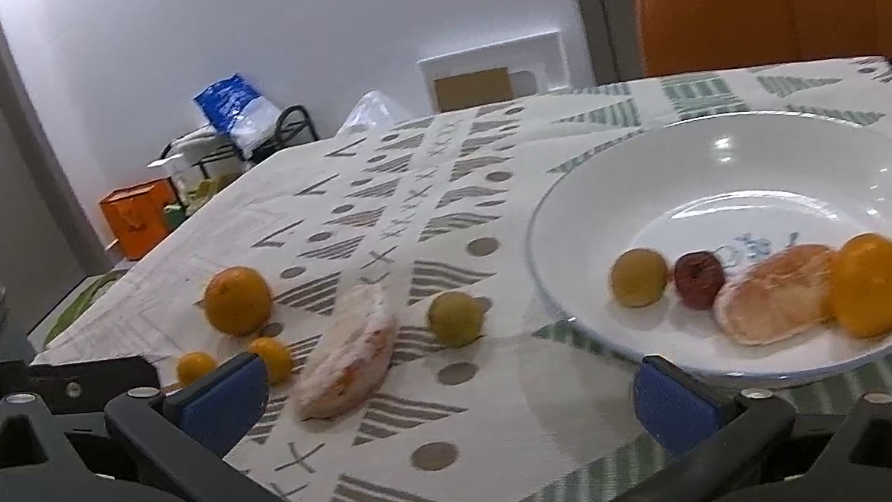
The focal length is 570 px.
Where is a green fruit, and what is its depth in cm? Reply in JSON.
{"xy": [639, 278], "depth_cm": 23.8}
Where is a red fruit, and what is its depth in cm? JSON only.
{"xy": [698, 279], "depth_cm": 22.4}
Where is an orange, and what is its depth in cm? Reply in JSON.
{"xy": [868, 283], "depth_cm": 16.8}
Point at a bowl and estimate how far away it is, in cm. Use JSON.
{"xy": [585, 206], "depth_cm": 29.4}
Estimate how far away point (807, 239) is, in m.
0.25
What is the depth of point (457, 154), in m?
0.48
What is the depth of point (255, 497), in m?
0.06
